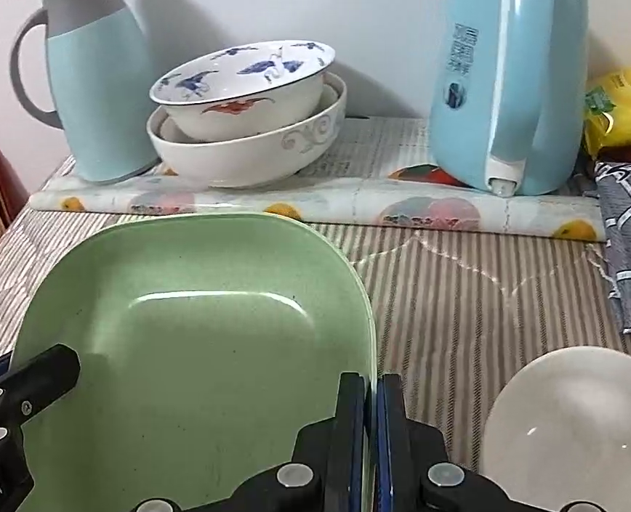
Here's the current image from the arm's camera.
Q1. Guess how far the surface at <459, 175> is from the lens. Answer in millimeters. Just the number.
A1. 380

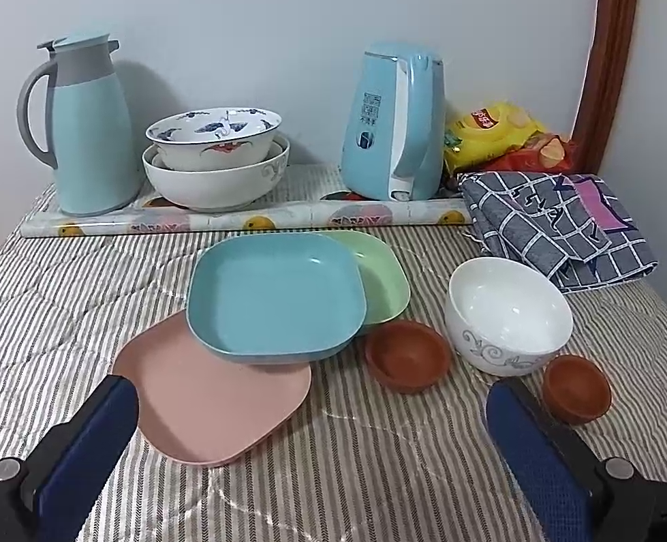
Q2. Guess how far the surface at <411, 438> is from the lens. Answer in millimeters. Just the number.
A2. 302

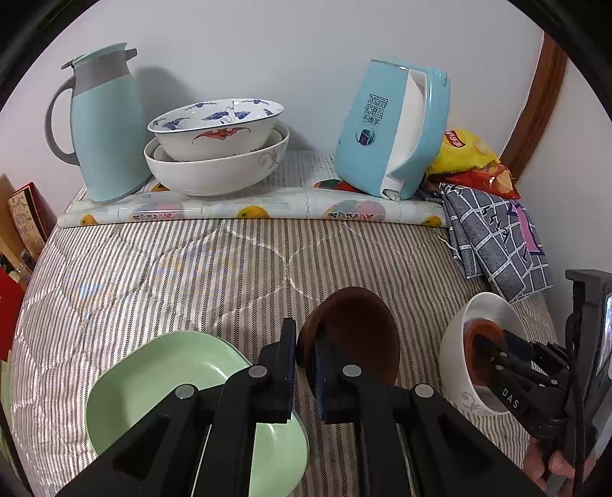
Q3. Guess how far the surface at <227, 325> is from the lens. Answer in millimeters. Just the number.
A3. 197

